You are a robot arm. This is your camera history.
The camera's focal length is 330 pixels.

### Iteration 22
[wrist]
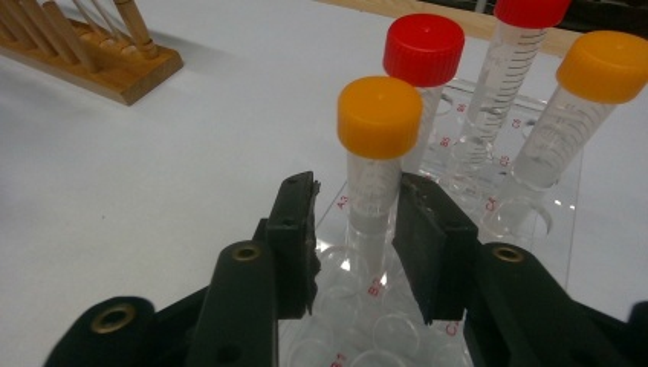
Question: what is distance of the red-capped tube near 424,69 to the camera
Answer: Around 86 mm

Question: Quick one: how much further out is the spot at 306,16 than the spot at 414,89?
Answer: Around 281 mm

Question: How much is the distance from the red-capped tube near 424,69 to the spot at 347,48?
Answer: Around 255 mm

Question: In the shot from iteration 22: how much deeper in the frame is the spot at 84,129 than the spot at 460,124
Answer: Around 114 mm


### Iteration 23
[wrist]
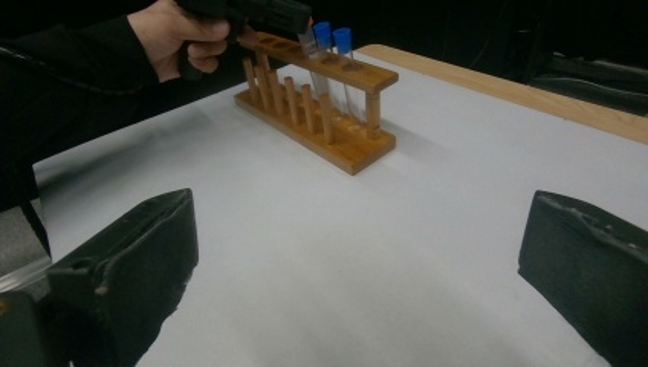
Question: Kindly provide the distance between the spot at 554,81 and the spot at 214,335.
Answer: Around 1991 mm

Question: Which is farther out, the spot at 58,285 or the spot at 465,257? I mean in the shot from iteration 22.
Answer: The spot at 58,285


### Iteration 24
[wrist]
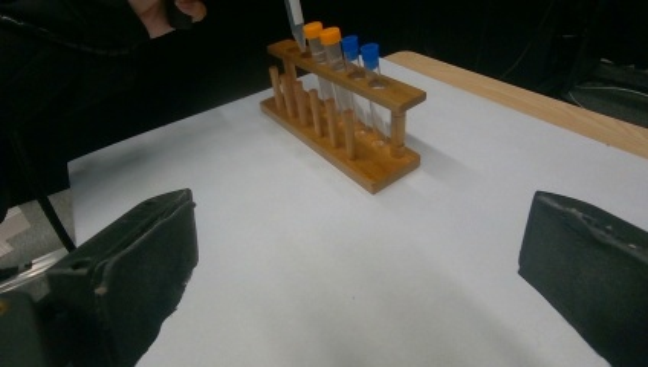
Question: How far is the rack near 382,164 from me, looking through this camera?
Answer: Around 339 mm

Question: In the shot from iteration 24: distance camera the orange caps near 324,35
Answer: Around 336 mm

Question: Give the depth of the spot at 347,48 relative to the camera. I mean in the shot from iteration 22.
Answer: Around 319 mm

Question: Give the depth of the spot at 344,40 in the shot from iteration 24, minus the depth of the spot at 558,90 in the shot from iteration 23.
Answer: -1261 mm

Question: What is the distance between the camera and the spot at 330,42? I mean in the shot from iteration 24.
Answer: Around 335 mm

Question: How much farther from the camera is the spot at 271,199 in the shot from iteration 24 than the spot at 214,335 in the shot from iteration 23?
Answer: 113 mm

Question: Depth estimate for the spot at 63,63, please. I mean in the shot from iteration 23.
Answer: Around 310 mm

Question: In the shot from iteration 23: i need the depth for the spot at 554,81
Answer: Around 1656 mm

